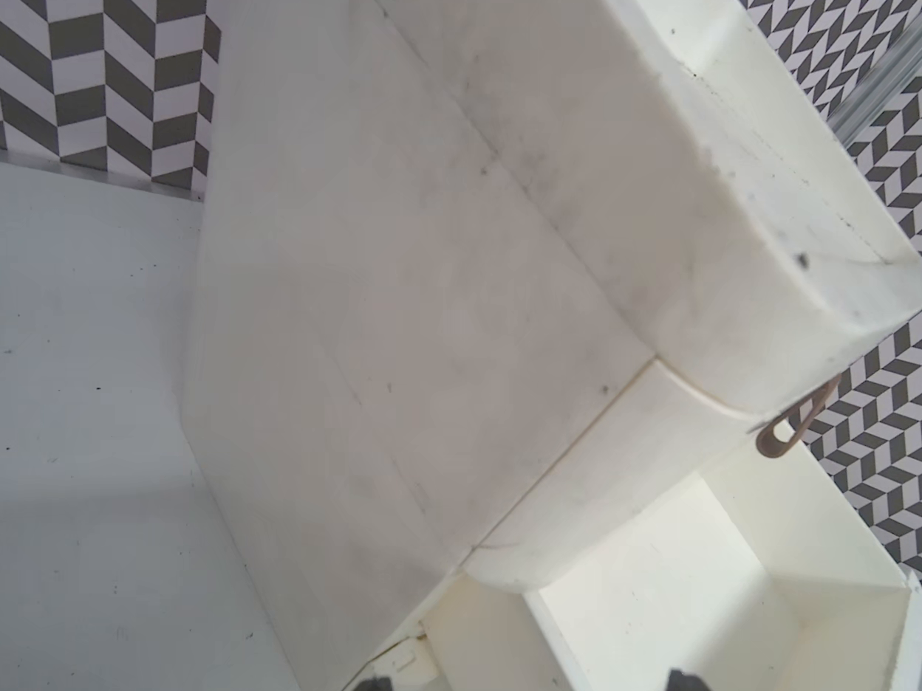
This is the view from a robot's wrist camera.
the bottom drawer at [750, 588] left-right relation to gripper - Right.
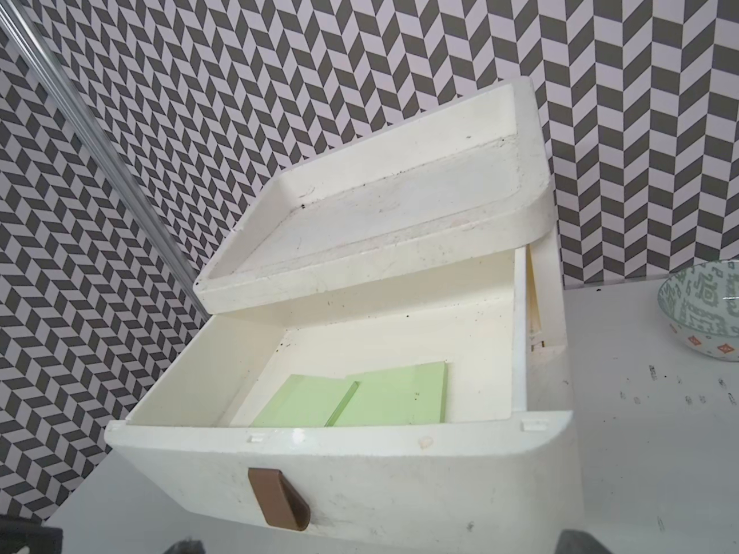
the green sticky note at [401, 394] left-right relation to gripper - Right.
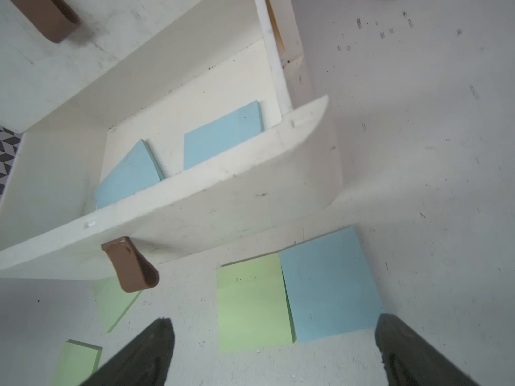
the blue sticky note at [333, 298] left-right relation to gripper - Right.
